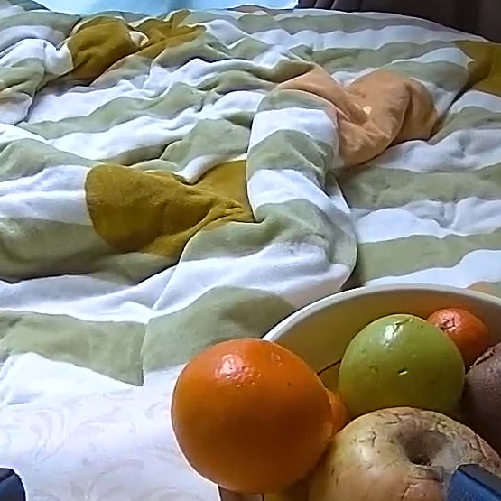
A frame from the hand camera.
How wide is the orange near x=253, y=422 where the fingers would close on it, in inches?
Answer: 2.0 in
Kindly provide the distance between the orange near x=253, y=422 and the striped quilt near x=17, y=201. (in inches)
Answer: About 19.6 in.
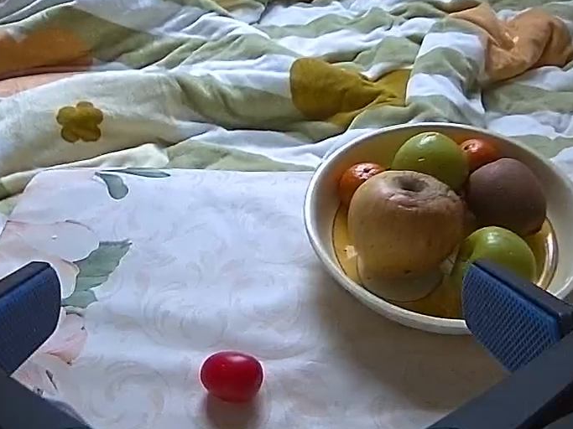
How wide is the cherry tomato near x=230, y=376 where the fingers would close on it, in inches?
Answer: 1.3 in
Kindly provide the distance between the cherry tomato near x=230, y=376 and the kiwi near x=505, y=195. (in inches)
Answer: About 8.4 in.
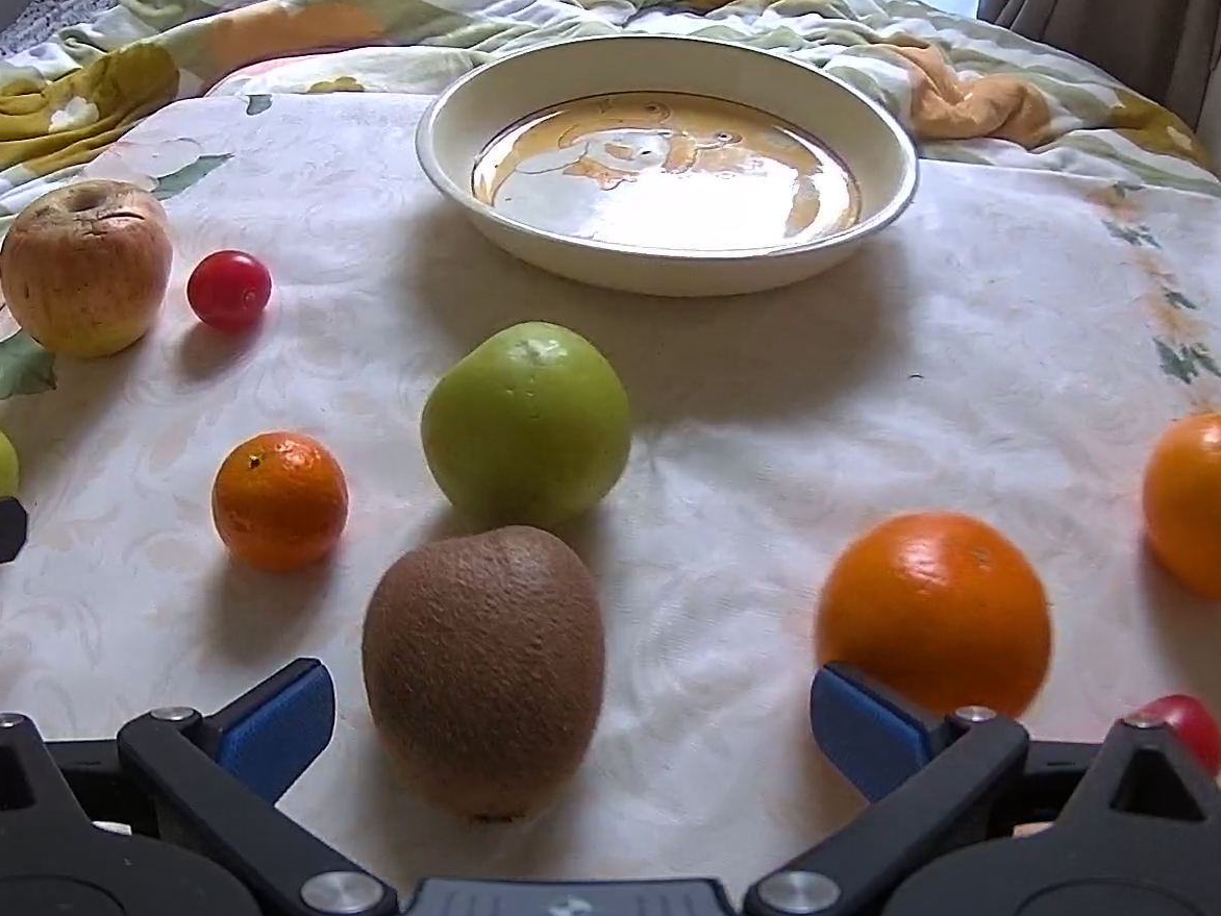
How wide is the kiwi near x=483, y=630 where the fingers would close on it, in inches?
Answer: 1.9 in
Kindly provide the distance between the cream bowl near x=524, y=84 and the cherry tomato near x=229, y=287. (in inches)
Answer: About 6.7 in.
